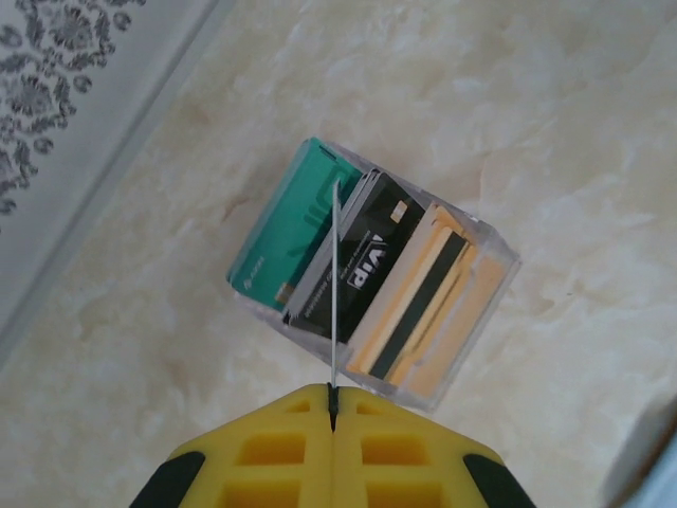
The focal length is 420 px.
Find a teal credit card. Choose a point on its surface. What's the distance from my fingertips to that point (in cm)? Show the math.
Where the fingertips would meet: pixel (335, 409), depth ≈ 9.4 cm
Teal credit card: pixel (292, 227), depth ≈ 21.9 cm
Forward = object depth - fingertip depth = 21.9 - 9.4 = 12.5 cm
Right of the fingertips ≈ -2.1 cm
Down from the fingertips ≈ -5.0 cm
Total distance = √(forward² + right² + down²) = √(12.5² + (-2.1)² + (-5.0)²) = 13.6 cm
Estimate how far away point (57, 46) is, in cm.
30.6
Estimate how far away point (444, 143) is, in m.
0.269
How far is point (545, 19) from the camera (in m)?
0.261
